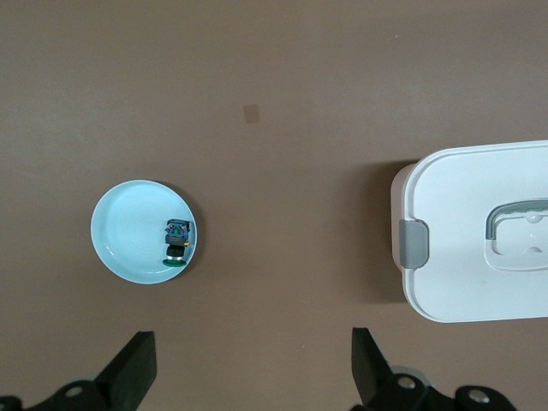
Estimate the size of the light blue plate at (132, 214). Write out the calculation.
True span ≈ 18.4 cm
Opposite edges: (105, 193), (182, 270)
Apparent span = sqrt((182 - 105)^2 + (270 - 193)^2) = 109 px
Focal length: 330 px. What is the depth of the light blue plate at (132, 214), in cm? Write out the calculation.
Depth = focal length * true span / apparent span = 330 * 18.4 / 109 = 55.7 cm
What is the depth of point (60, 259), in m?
0.598
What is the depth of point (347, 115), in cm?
55.4
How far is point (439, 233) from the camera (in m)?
0.428
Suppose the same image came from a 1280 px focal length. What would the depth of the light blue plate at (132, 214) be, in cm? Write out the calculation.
Depth = focal length * true span / apparent span = 1280 * 18.4 / 109 = 216.1 cm
